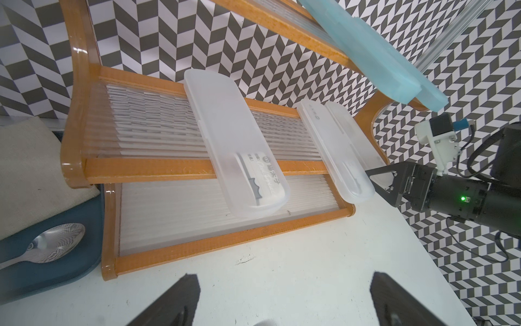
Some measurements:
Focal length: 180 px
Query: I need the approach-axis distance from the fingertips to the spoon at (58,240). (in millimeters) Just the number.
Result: 97
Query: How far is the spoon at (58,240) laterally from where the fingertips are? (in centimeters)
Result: left by 25.7
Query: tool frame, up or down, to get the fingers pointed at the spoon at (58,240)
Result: down
